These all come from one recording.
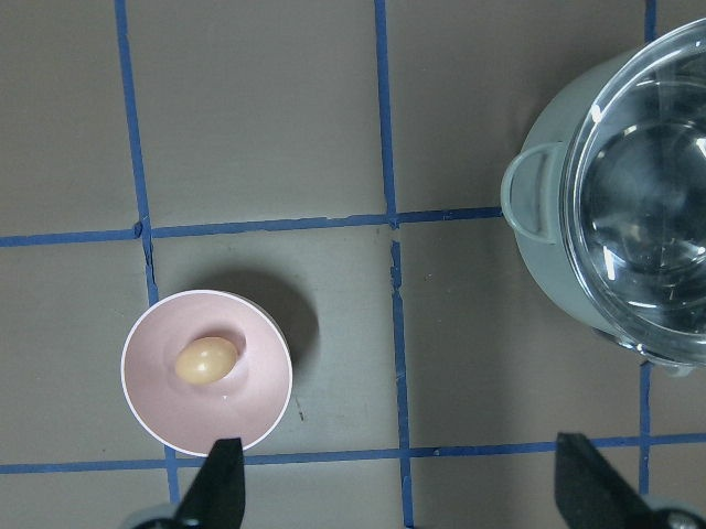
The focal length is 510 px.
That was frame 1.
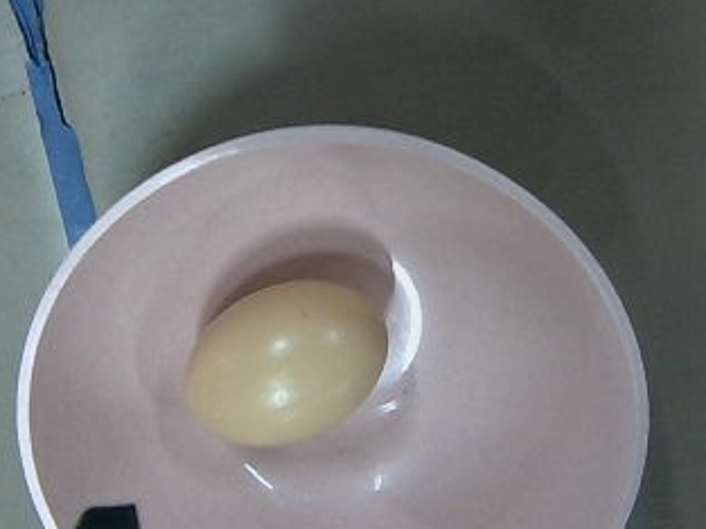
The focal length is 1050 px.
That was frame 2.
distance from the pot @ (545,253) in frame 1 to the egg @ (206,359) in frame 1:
12.2 in
